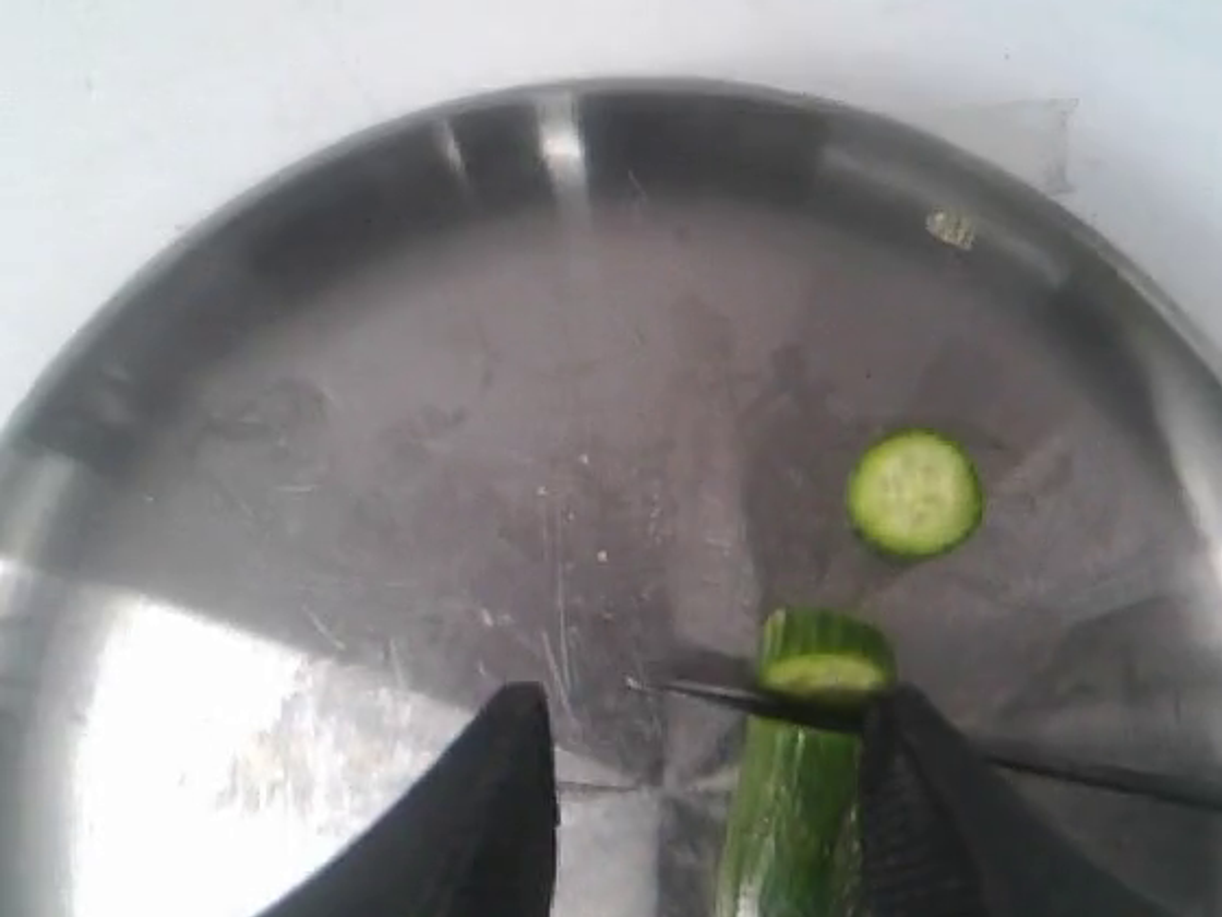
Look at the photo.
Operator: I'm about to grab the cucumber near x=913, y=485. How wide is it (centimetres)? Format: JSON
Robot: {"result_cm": 2.4}
